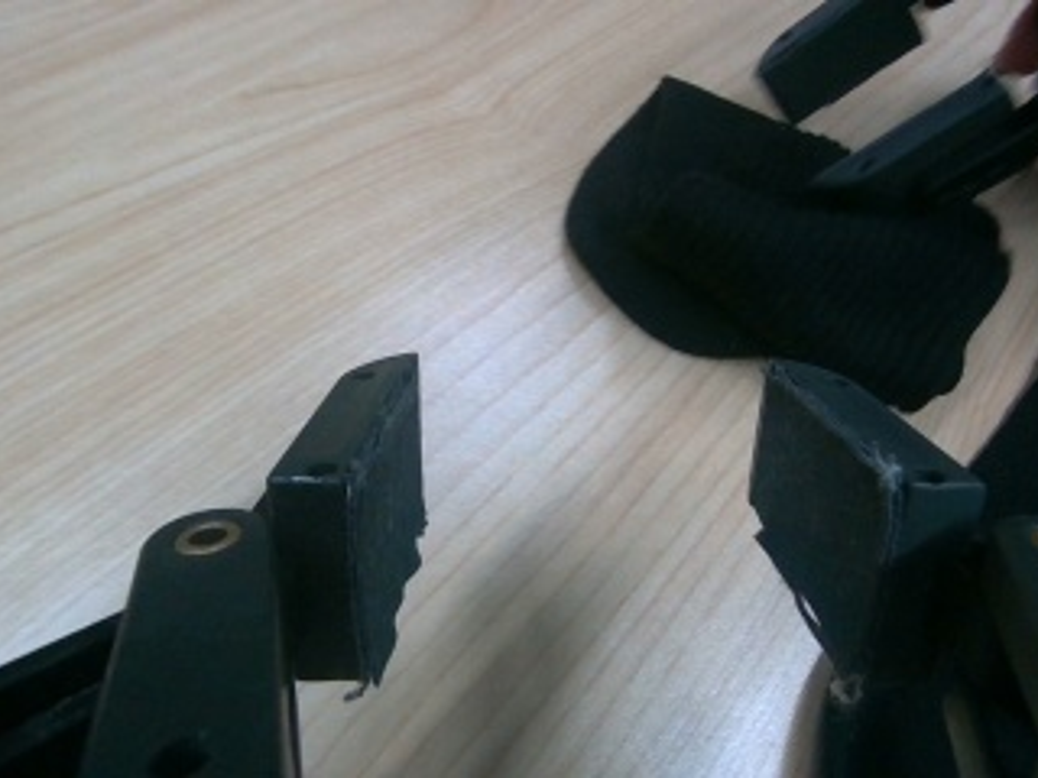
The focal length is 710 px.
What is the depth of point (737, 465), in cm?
15.4
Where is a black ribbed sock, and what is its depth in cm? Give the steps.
Pixel: (750, 270)
Opposite edges: (585, 178), (971, 330)
Apparent size = √((971 − 585)² + (330 − 178)²) = 415 px
Actual size ≈ 10.6 cm
Distance from the camera = focal length × actual size ÷ apparent size = 710 × 10.6 ÷ 415 = 18.1 cm
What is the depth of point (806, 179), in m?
0.190
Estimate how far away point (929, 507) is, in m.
0.069
